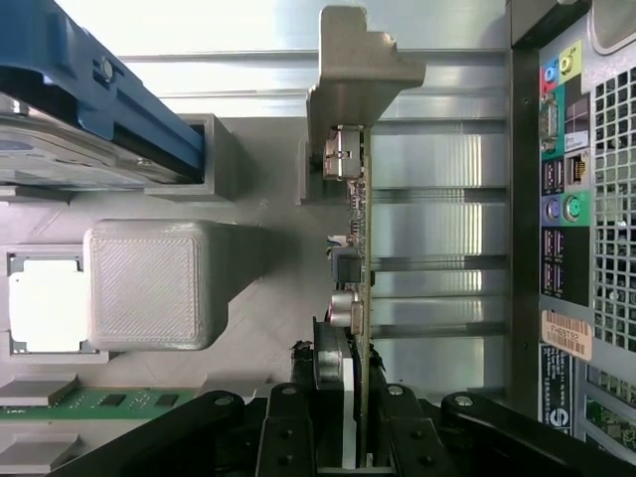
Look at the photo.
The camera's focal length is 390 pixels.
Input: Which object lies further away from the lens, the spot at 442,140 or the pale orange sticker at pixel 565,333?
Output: The spot at 442,140 is further away.
